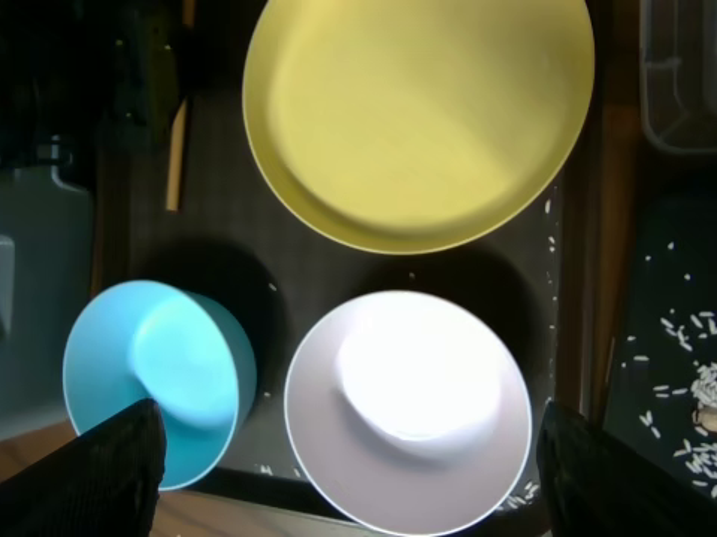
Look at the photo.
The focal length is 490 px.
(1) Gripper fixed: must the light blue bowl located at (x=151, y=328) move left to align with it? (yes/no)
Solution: No.
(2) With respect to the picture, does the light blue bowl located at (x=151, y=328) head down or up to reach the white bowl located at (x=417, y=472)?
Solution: down
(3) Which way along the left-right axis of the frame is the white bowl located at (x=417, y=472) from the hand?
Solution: right
